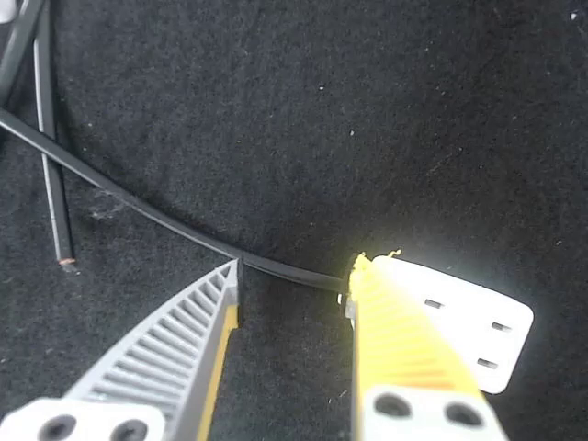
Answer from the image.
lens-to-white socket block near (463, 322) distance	12.3 centimetres
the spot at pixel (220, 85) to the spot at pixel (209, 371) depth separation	4.9 centimetres
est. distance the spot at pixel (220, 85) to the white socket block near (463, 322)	10.4 centimetres
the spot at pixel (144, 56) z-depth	13.2 centimetres
